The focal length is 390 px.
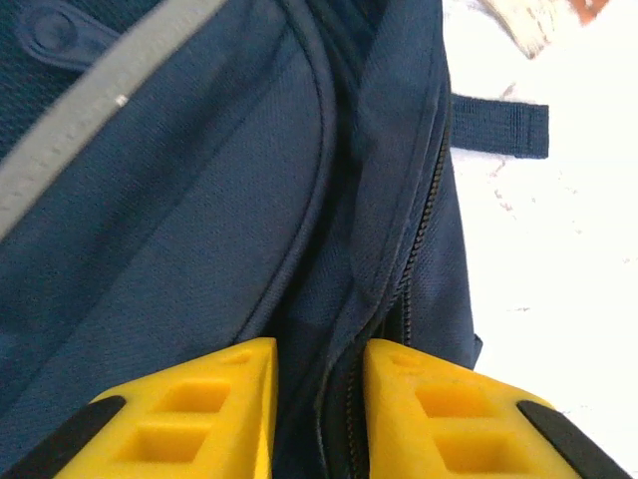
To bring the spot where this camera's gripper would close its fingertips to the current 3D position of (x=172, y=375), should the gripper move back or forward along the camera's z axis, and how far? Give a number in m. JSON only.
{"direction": "back", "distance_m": 0.023}

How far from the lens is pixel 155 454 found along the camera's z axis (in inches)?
2.42

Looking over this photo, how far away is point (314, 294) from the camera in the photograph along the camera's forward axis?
0.103m

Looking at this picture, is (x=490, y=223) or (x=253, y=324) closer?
(x=253, y=324)

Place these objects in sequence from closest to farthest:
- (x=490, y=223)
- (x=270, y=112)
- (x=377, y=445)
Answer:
(x=377, y=445)
(x=270, y=112)
(x=490, y=223)

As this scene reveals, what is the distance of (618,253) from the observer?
0.610ft

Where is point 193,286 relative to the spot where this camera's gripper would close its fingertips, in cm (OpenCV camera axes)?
(-3.3, -1.7, 0.4)

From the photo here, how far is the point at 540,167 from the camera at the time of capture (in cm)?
17.6

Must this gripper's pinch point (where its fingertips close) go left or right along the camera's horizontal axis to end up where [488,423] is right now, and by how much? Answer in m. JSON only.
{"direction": "right", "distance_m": 0.025}

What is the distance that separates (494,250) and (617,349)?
8.3cm

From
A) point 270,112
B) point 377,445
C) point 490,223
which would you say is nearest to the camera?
point 377,445

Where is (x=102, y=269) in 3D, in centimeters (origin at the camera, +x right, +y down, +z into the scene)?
(-5.7, 0.8, 10.2)

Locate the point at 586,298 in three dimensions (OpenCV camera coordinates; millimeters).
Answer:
(127, 29, 182)

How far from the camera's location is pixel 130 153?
10.2cm

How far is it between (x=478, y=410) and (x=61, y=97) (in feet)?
0.391

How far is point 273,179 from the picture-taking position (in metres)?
0.106

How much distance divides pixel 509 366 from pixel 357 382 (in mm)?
119

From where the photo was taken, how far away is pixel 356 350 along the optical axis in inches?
3.35

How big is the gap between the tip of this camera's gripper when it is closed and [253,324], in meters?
0.019

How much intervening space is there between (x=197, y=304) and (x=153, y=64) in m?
0.065

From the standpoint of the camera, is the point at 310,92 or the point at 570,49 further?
the point at 570,49

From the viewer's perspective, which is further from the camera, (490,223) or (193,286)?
(490,223)

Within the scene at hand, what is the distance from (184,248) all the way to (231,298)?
0.018 m

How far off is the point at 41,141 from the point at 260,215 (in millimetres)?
57

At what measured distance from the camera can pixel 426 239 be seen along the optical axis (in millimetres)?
95

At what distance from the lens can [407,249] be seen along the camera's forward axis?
8.9 centimetres

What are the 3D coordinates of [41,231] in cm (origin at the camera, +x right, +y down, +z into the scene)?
(-6.8, -0.2, 9.5)
